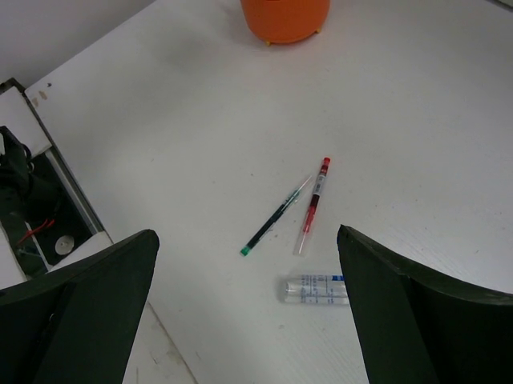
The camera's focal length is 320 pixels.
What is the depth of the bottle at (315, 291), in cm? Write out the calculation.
True size ≈ 3.3 cm
Edge pixels: (315, 303), (316, 274)
Apparent size = √((316 - 315)² + (303 - 274)²) = 29 px
Depth = focal length · true size / apparent size = 320 · 3.3 / 29 = 36.4 cm
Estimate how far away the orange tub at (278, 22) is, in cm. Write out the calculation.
True size ≈ 12.6 cm
Edge pixels: (247, 22), (324, 22)
Apparent size = 324 - 247 = 77 px
Depth = focal length · true size / apparent size = 320 · 12.6 / 77 = 52.4 cm
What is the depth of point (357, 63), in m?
0.502
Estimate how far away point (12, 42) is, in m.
0.585
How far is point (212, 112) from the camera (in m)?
0.512
